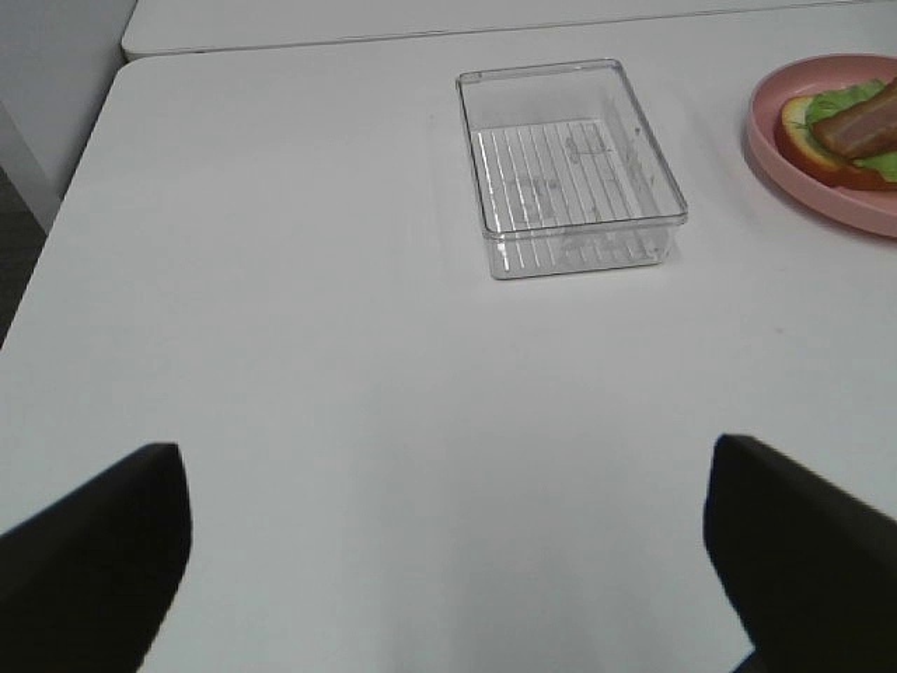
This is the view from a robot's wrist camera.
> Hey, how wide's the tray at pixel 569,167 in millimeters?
140 millimeters
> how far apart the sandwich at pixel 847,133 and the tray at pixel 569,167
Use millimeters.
198 millimeters
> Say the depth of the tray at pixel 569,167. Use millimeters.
555 millimeters
